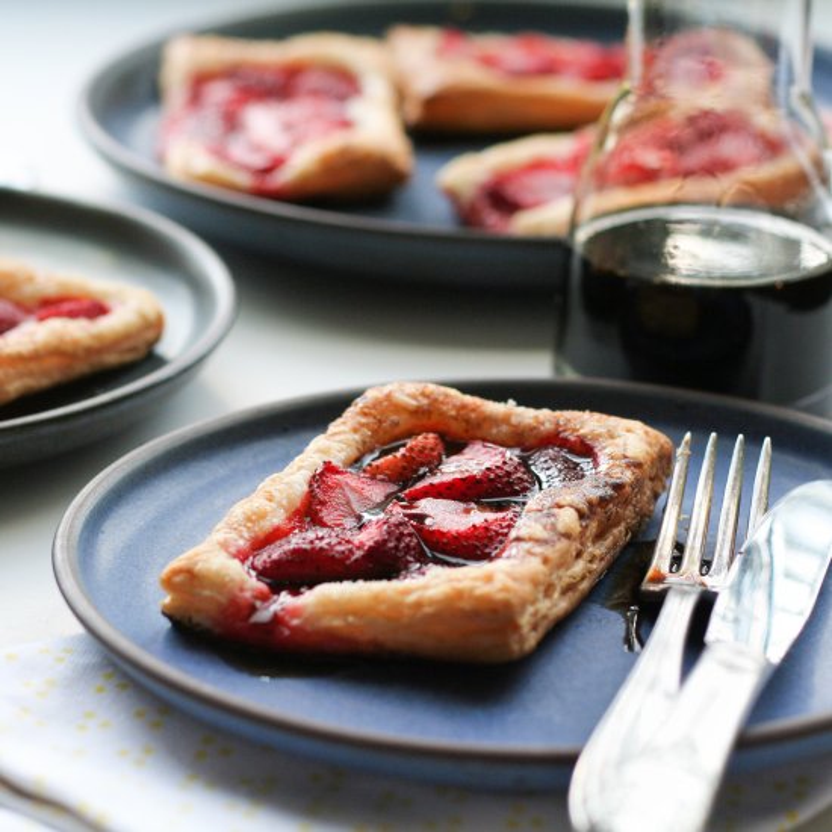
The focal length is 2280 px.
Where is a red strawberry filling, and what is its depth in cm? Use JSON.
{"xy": [409, 512], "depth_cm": 58.2}
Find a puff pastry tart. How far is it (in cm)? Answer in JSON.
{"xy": [425, 528], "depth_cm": 57.5}
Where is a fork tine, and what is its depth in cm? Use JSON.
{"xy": [669, 519], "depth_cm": 59.6}
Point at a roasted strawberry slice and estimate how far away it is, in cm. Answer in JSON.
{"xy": [342, 552], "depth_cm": 56.2}
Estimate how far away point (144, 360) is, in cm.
72.5
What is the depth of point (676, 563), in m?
0.590
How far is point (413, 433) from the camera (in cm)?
63.6
